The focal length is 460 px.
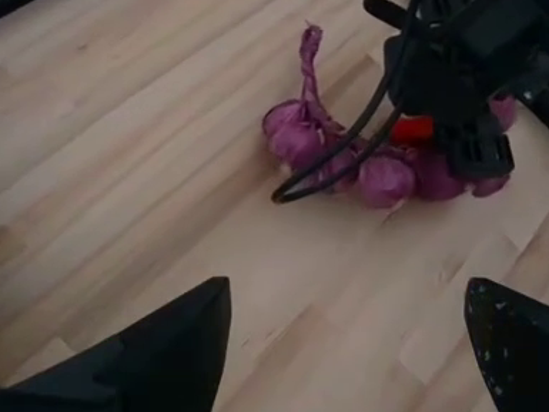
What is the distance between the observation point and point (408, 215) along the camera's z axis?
475mm

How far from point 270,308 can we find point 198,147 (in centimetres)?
16.6

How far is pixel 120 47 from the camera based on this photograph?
0.463m

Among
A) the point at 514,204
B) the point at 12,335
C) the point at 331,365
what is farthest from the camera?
the point at 514,204

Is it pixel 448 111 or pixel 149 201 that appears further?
pixel 149 201

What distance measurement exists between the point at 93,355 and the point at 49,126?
0.405m

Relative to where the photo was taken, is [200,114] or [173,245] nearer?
[173,245]

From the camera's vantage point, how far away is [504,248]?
0.489 meters

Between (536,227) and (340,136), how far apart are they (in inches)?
10.69

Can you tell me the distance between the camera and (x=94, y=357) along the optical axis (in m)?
0.068

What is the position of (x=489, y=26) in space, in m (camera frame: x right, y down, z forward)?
(0.130, -0.108, 0.271)

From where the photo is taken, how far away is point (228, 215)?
434 mm

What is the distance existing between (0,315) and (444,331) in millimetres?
390

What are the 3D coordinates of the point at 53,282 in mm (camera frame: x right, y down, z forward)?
(-178, 63, 385)

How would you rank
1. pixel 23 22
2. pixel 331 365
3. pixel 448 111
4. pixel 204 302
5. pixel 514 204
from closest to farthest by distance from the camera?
pixel 204 302 < pixel 448 111 < pixel 331 365 < pixel 23 22 < pixel 514 204

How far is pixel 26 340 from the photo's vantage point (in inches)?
14.49

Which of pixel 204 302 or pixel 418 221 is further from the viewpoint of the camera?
pixel 418 221

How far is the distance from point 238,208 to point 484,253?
0.878 feet

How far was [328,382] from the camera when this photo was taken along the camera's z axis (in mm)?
405

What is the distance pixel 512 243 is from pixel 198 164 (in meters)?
0.349

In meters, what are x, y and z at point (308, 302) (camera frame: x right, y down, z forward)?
(0.032, 0.090, 0.424)

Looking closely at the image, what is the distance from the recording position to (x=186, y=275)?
0.409 metres

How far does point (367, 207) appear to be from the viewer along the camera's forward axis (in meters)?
0.468
